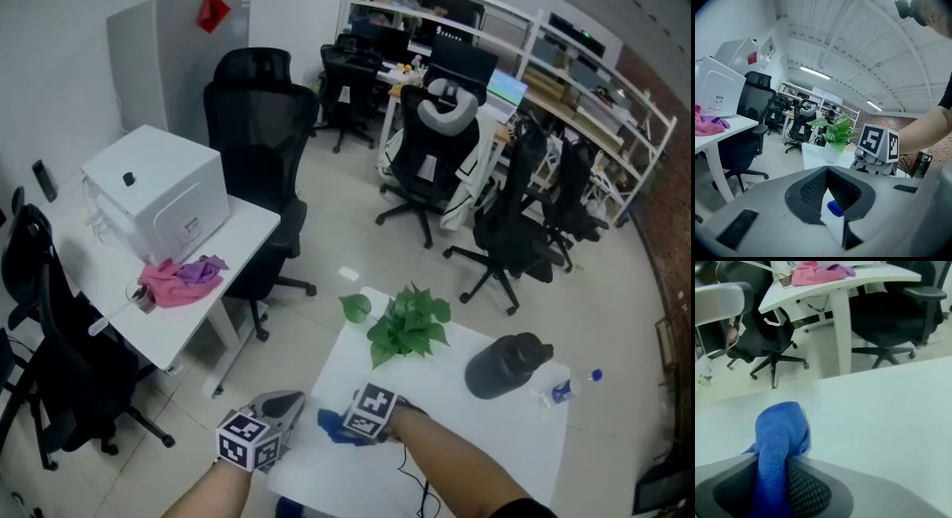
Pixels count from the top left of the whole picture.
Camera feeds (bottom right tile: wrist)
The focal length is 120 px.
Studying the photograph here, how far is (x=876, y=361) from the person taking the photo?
37.45 inches

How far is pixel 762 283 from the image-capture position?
53.4cm

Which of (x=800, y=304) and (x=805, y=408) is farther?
(x=800, y=304)

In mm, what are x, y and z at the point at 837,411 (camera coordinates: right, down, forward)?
(15, 21, 125)

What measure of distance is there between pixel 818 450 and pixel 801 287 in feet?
1.614

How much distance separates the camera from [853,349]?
1.081 meters

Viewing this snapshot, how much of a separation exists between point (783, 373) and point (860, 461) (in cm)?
117.2

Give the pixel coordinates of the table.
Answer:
[906,426]

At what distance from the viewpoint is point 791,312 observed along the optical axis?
140.9cm

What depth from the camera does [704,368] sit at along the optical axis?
4.828 feet

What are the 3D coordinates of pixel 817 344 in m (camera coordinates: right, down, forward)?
(-0.054, -0.500, 1.342)

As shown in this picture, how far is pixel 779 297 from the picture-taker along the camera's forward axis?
0.339m

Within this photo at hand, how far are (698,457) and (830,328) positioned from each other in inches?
65.09

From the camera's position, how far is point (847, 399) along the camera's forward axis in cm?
13.1

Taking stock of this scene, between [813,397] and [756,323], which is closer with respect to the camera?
[813,397]

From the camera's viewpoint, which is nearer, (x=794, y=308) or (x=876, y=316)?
(x=876, y=316)

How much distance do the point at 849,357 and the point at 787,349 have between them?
88.6cm

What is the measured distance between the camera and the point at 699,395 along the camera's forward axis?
116.4 cm

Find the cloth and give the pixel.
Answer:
[779, 429]
